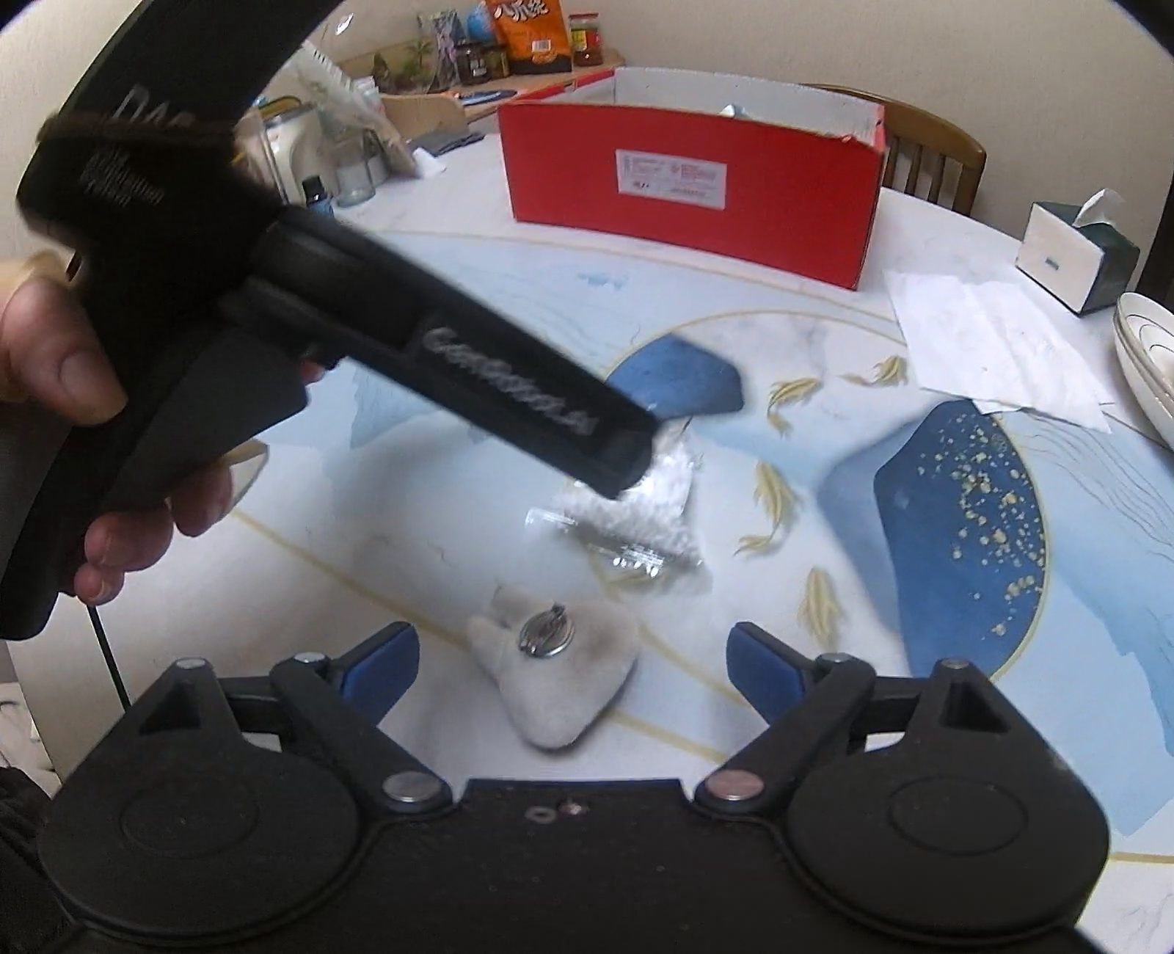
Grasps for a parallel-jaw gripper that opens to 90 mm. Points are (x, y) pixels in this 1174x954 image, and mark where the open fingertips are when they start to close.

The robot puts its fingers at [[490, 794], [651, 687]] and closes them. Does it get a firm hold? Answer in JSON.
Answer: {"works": false, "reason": "slips"}

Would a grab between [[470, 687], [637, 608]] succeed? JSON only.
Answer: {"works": true}

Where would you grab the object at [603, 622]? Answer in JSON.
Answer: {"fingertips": [[454, 692], [663, 626]]}

